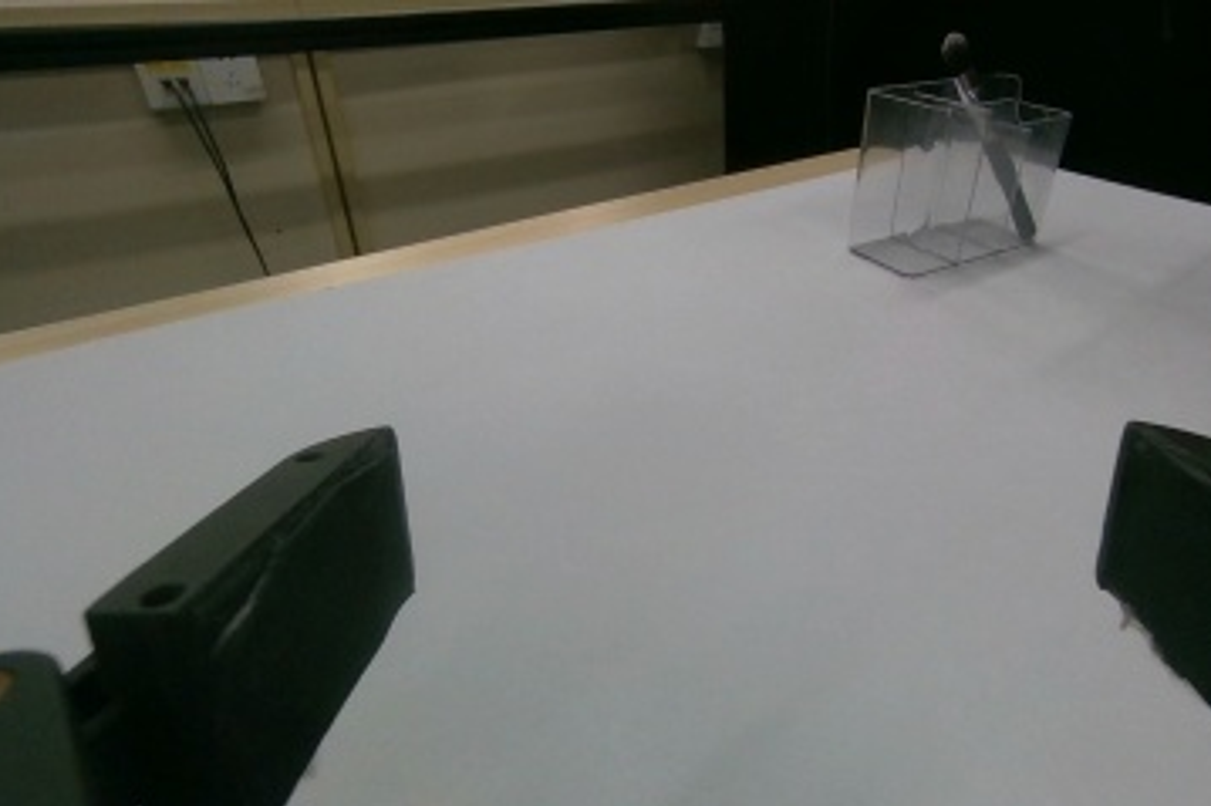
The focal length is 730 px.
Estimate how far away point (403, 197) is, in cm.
151.3
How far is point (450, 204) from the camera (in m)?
1.59
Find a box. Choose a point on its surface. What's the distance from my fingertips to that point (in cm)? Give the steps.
Where the fingertips would meet: pixel (749, 447), depth: about 11.2 cm
Box: pixel (932, 180), depth: about 41.3 cm
Ahead = object depth - fingertip depth = 41.3 - 11.2 = 30.1 cm
Right of the fingertips: about 13.3 cm
Down from the fingertips: about -13.4 cm
Straight-line distance = sqrt(ahead^2 + right^2 + down^2) = sqrt(30.1^2 + 13.3^2 + (-13.4)^2) = 35.5 cm
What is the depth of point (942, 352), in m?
0.37
